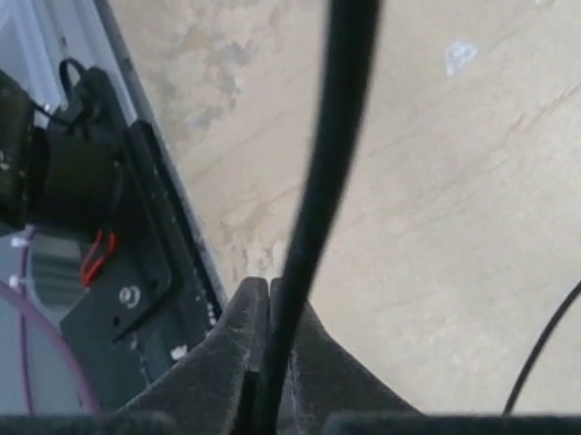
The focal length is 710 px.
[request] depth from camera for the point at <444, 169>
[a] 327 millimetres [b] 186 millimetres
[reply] [a]
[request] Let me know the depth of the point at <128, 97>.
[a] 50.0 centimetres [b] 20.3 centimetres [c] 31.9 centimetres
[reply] [a]
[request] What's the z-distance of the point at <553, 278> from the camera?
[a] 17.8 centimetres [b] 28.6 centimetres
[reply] [b]
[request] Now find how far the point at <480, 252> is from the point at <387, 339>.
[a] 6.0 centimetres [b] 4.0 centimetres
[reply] [a]
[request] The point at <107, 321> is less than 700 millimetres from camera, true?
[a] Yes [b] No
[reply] [a]
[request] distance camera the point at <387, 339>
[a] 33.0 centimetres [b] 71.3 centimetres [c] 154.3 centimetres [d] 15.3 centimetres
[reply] [a]
